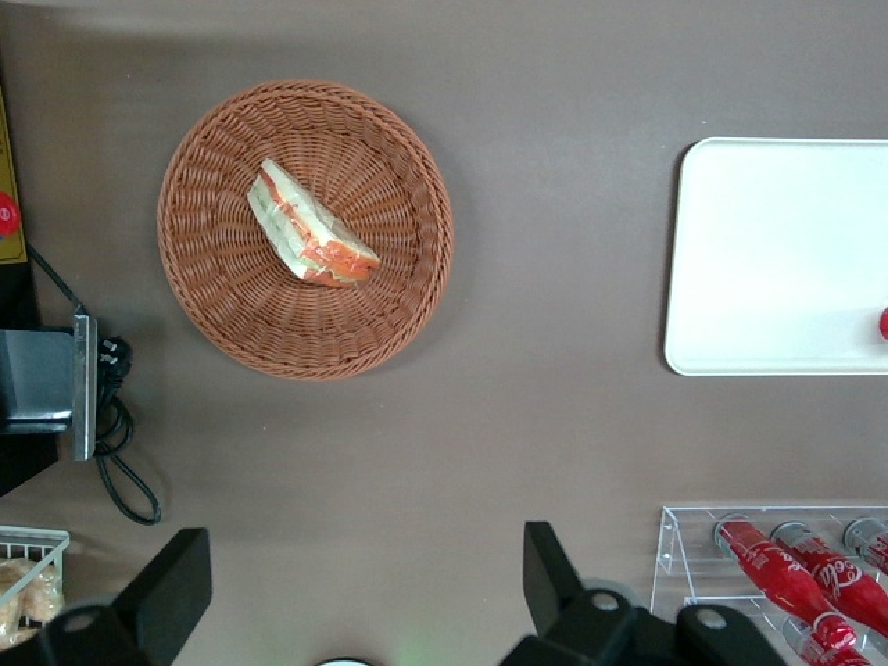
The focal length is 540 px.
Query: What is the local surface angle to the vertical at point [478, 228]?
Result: 90°
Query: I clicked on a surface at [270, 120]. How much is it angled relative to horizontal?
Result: 58°
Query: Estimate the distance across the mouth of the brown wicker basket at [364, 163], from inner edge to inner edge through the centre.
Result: 273 mm
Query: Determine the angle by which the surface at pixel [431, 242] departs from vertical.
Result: 33°
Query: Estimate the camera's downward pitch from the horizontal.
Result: 79°
